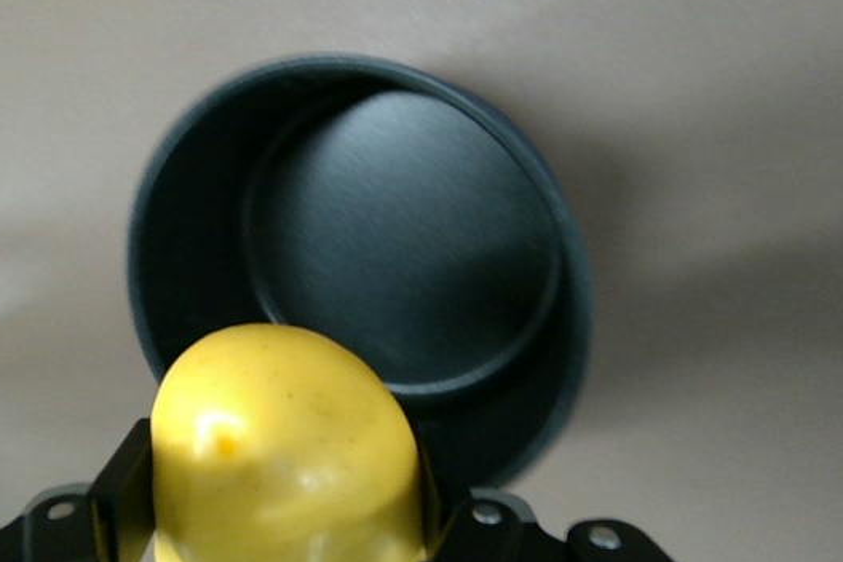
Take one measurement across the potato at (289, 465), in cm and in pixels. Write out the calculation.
Actual span ≈ 6.0 cm
Edge pixels: (154, 465), (420, 465)
Apparent span = 420 - 154 = 266 px
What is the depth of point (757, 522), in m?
0.264
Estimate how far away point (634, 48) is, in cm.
24.2
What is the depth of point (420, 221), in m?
0.274
